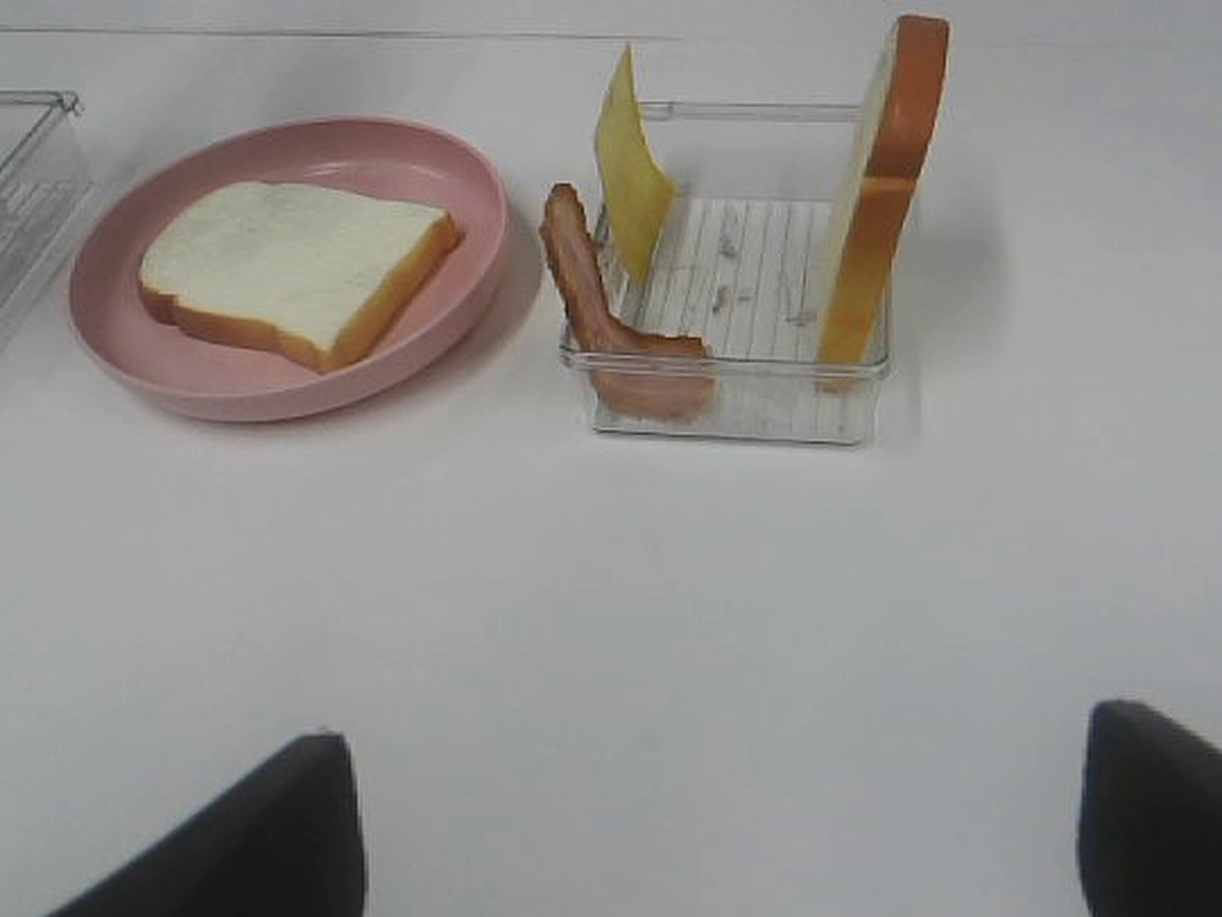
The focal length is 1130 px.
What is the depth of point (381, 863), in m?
0.370
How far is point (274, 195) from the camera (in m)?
0.567
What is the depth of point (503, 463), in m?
0.482
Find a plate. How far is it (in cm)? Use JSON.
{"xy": [376, 157], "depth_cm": 60.7}
